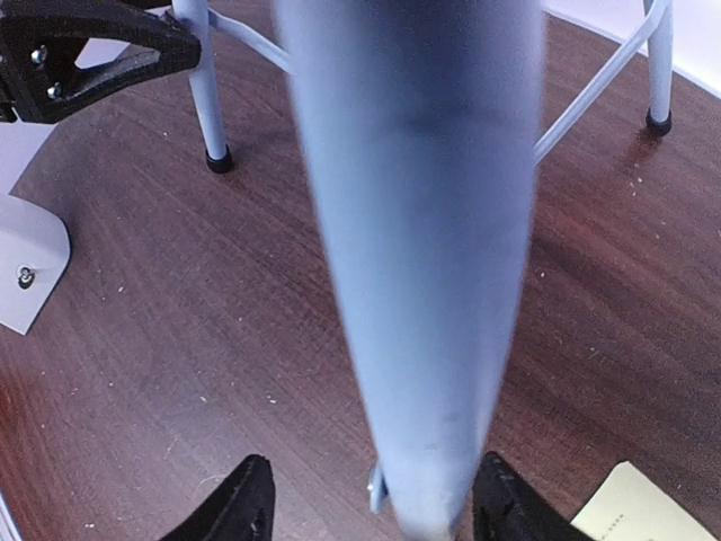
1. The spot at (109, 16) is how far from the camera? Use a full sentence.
From the look of it, the spot at (109, 16) is 9.1 cm from the camera.
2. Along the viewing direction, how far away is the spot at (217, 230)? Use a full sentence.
The spot at (217, 230) has a depth from the camera of 25.4 cm.
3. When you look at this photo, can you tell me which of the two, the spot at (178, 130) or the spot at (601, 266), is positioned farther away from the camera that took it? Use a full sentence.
Of the pair the spot at (178, 130) and the spot at (601, 266), the one farther out is the spot at (178, 130).
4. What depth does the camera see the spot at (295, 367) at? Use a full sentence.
The picture puts the spot at (295, 367) at a depth of 20.8 cm.
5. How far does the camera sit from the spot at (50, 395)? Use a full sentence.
In this image, the depth of the spot at (50, 395) is roughly 24.2 cm.
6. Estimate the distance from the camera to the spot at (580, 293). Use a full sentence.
The estimated depth of the spot at (580, 293) from the camera is 18.7 cm.
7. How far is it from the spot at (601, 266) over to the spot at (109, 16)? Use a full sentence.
The distance separating the spot at (601, 266) and the spot at (109, 16) is roughly 25.8 cm.
